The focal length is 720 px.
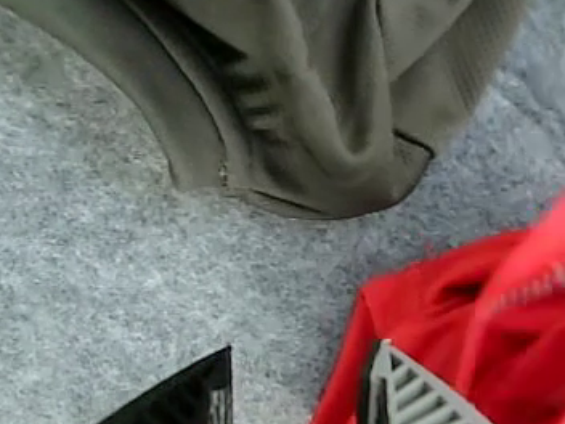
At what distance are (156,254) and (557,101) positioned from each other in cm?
10.7

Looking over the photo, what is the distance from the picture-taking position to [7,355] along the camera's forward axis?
0.196 metres

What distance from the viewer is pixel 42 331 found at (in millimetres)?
195

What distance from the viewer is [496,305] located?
13.2cm

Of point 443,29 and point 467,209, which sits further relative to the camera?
point 467,209

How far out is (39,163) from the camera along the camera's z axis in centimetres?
18.3

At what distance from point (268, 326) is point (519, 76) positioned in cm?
8.9

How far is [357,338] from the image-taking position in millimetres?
185

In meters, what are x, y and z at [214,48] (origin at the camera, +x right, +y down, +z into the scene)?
(-0.015, -0.035, 0.158)

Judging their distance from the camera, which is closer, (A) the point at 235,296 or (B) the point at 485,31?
(B) the point at 485,31

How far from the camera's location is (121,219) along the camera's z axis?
187mm

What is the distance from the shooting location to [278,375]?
198mm

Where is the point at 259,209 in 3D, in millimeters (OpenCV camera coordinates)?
(-6, -1, 186)

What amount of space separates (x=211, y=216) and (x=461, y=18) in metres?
0.076

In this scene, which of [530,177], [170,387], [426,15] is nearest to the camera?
[170,387]

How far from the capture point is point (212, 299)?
0.630ft

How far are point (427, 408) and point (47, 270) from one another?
0.120 metres

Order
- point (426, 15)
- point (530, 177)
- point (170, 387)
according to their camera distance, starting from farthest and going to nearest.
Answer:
1. point (530, 177)
2. point (426, 15)
3. point (170, 387)

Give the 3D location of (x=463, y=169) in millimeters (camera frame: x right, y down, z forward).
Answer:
(45, -10, 183)

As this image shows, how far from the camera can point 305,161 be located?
159mm

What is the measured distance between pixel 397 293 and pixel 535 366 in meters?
0.054

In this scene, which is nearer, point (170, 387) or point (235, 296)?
point (170, 387)

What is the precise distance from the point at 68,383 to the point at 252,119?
0.307 ft
